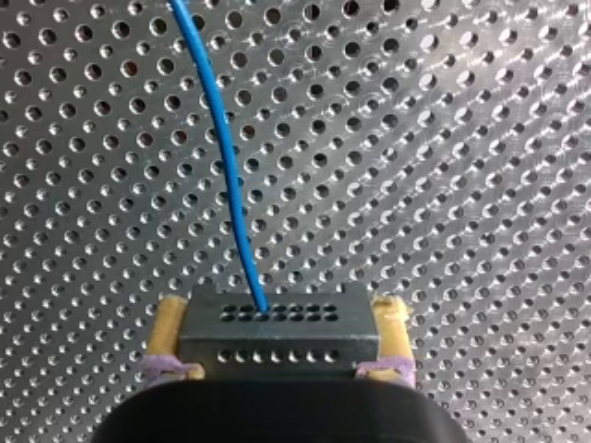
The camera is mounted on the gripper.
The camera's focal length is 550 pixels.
* **depth reading for the surface at [514, 61] (centimetres):** 30.0
* **depth reading for the grey connector seen at [277, 335] (centimetres):** 11.0
* **depth reading for the surface at [23, 347] (centimetres):** 38.9
* **depth reading for the surface at [532, 329] (centimetres):** 37.8
